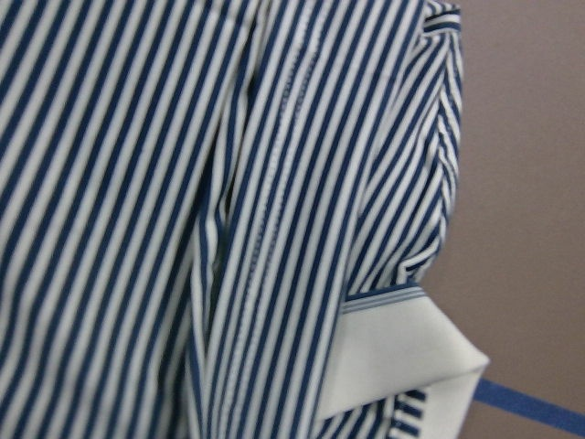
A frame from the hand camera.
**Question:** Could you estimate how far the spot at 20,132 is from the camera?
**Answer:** 13.5 cm

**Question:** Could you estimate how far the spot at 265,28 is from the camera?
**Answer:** 15.8 cm

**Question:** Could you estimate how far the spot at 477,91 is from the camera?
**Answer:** 18.9 cm

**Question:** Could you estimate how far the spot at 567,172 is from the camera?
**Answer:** 20.1 cm

